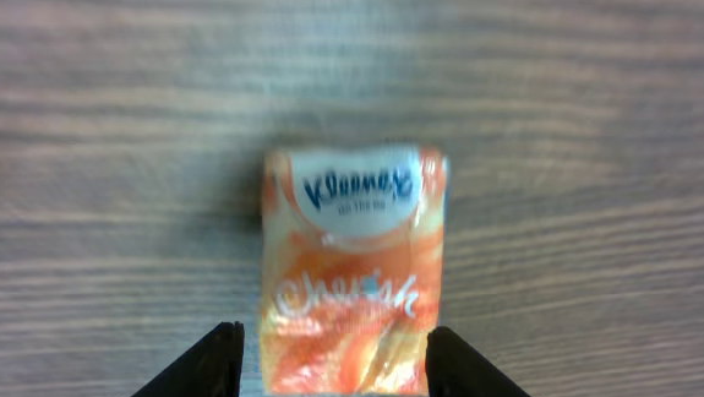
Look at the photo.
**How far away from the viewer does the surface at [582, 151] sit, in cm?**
14.4

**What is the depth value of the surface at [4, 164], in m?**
0.123

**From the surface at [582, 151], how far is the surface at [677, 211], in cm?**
4.5

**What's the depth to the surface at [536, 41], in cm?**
13.7

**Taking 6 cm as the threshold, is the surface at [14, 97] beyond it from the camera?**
yes

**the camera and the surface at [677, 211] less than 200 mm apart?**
yes

